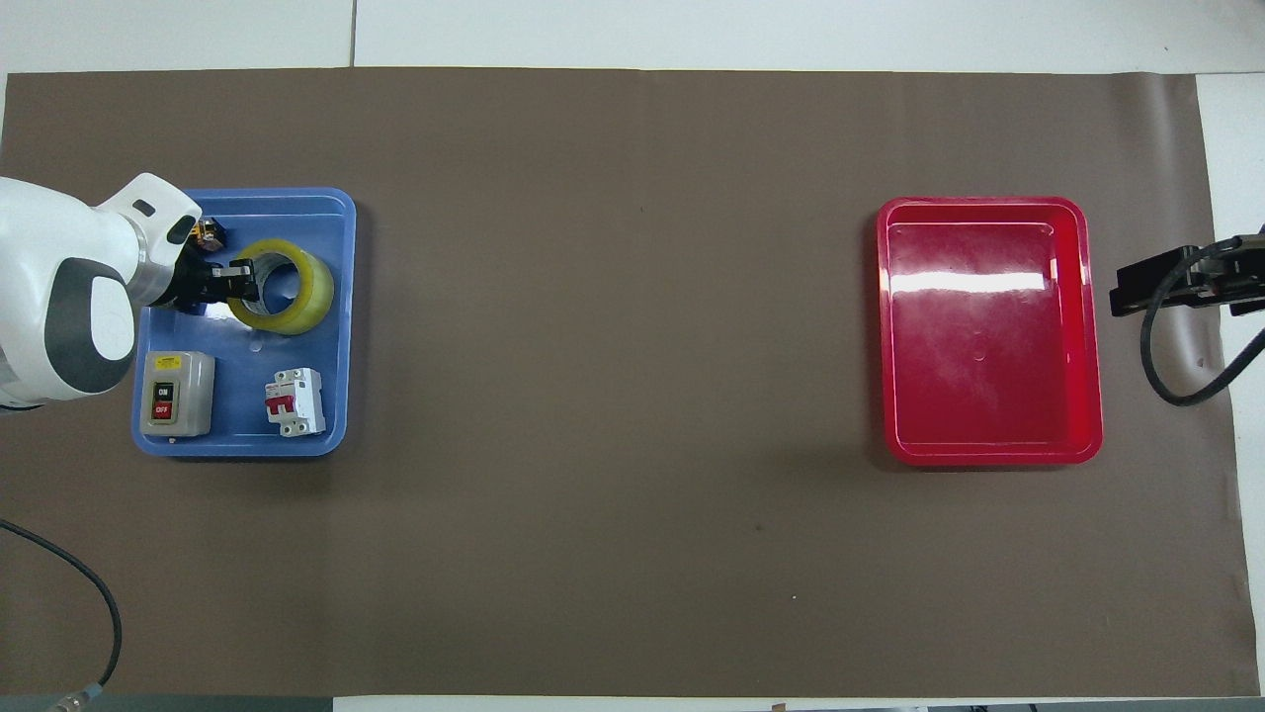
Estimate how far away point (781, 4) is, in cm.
91.6
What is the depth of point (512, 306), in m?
0.867
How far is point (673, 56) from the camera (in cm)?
90.8
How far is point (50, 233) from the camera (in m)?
0.528
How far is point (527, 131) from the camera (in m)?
0.889
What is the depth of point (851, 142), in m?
0.887
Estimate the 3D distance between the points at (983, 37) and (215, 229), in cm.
103.8
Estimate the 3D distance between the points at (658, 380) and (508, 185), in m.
0.320
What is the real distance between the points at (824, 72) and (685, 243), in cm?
29.8
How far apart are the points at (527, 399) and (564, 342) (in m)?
0.085
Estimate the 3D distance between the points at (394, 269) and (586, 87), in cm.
34.6
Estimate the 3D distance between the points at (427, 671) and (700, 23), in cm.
90.2
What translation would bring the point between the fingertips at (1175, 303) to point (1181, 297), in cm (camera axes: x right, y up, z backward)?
-4.4, -0.1, 6.0
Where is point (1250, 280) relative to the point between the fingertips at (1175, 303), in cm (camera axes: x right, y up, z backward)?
-3.6, 0.6, 10.3
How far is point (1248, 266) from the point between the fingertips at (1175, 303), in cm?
11.4
